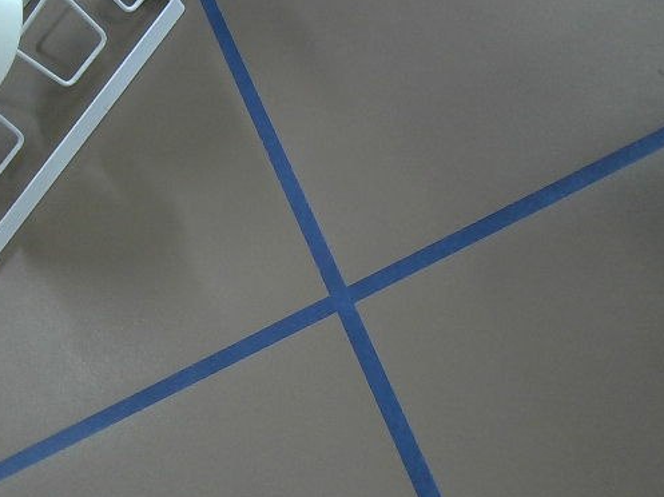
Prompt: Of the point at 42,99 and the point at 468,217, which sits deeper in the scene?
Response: point at 42,99

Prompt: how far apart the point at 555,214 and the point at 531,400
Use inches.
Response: 3.7

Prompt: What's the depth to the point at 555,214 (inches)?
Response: 12.4

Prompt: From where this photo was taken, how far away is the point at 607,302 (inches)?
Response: 11.6

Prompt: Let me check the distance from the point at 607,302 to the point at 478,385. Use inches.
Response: 2.9

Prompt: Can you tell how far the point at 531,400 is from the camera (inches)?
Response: 11.4

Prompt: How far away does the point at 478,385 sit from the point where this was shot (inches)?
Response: 11.8

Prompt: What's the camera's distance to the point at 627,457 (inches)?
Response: 10.7

